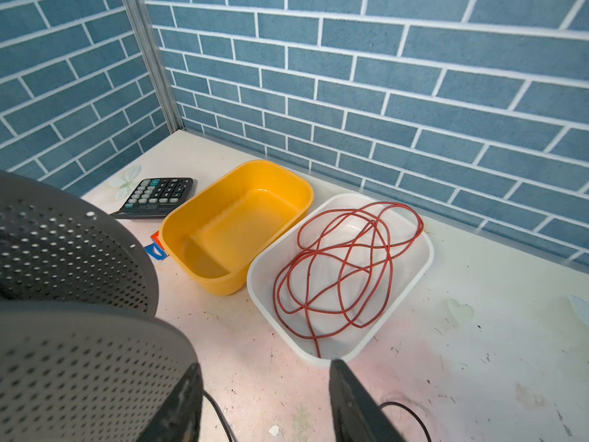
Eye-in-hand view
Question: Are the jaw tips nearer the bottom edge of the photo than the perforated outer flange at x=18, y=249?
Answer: yes

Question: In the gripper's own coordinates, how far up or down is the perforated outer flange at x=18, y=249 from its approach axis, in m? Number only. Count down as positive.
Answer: -0.034

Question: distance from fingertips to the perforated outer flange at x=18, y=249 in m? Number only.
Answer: 0.111

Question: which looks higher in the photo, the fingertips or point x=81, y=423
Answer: the fingertips

